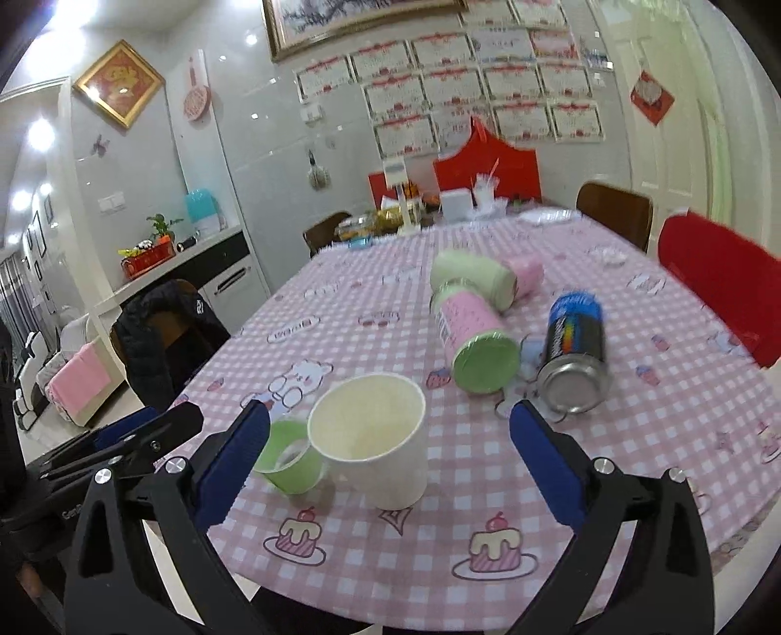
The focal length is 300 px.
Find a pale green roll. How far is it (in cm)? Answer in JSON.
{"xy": [494, 281], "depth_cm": 35.1}
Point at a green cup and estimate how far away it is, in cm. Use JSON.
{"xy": [299, 475], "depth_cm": 20.4}
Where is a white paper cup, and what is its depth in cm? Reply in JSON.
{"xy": [370, 433], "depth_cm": 20.9}
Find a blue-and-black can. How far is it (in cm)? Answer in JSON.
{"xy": [573, 380], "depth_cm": 19.6}
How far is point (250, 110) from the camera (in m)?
1.15
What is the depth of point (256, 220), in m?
1.46
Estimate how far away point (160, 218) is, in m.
1.09
